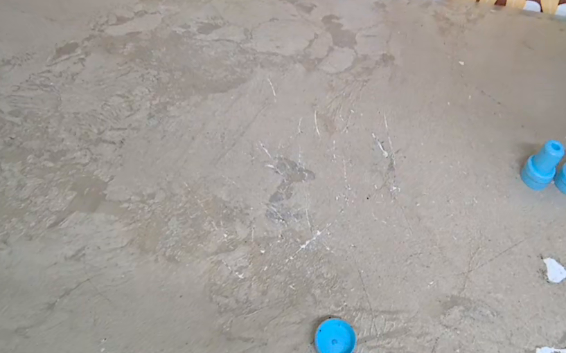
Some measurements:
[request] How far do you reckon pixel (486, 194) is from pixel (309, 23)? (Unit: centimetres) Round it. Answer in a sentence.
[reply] I get 24cm.
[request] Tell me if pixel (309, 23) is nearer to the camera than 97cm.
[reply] yep
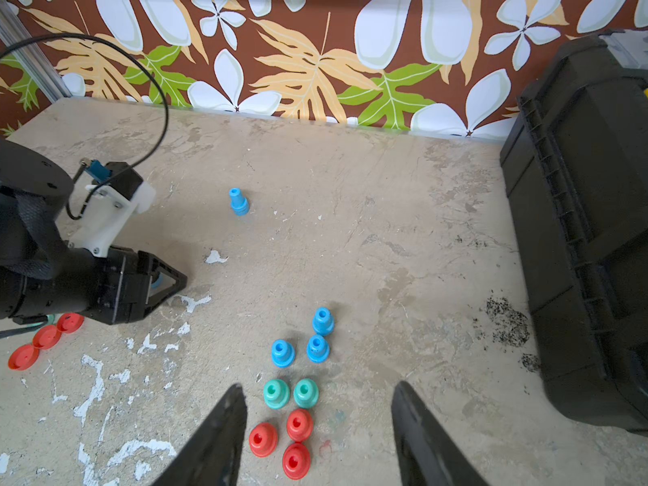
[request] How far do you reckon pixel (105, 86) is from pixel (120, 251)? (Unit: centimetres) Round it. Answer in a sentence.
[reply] I get 63cm.
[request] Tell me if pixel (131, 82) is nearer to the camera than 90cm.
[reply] yep
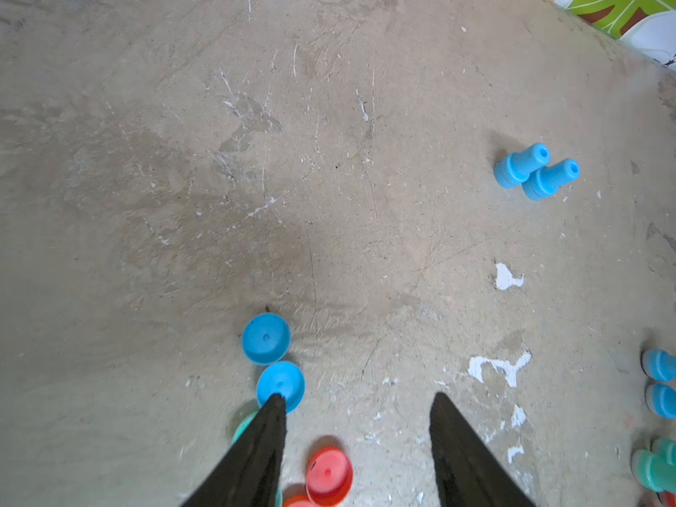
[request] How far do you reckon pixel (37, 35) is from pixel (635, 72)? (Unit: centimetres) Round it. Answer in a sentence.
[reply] I get 60cm.
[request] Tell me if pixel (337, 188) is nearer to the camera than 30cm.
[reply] yep
